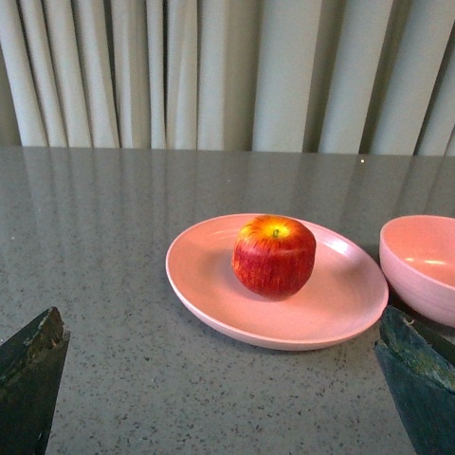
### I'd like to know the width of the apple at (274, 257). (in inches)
Looks like 3 inches.

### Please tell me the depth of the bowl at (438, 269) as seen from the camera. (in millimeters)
Roughly 373 millimeters from the viewpoint.

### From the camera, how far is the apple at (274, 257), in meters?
The camera is 0.30 meters from the apple at (274, 257).

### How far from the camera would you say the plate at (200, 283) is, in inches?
Around 14 inches.

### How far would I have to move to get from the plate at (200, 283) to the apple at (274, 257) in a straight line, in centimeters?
Looks like 8 centimeters.

